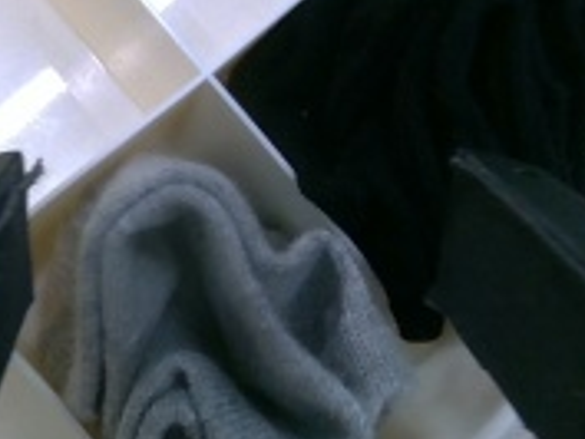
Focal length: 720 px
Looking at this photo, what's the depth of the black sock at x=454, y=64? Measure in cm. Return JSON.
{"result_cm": 12.0}
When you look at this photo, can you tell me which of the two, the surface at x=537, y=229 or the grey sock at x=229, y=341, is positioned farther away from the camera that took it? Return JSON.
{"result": "grey sock at x=229, y=341"}
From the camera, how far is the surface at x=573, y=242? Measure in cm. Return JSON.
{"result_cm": 7.7}
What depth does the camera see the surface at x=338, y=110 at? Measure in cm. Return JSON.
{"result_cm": 13.4}
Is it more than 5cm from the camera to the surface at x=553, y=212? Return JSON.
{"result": true}
